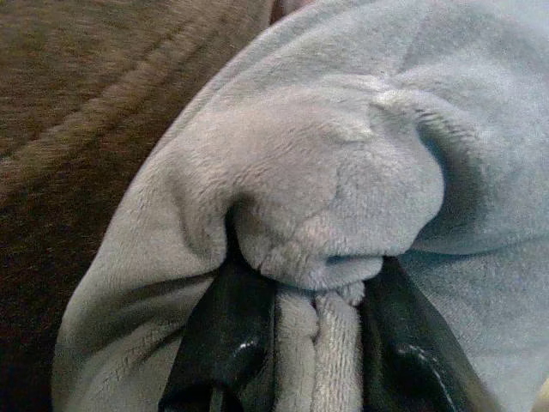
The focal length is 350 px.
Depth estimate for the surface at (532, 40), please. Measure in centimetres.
7.7
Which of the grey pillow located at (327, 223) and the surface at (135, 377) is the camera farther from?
surface at (135, 377)
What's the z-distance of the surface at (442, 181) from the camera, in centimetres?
6.8
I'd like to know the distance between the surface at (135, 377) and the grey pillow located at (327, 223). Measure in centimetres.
6.7
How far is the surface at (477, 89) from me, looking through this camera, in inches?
2.8
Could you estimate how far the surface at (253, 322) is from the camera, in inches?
2.5
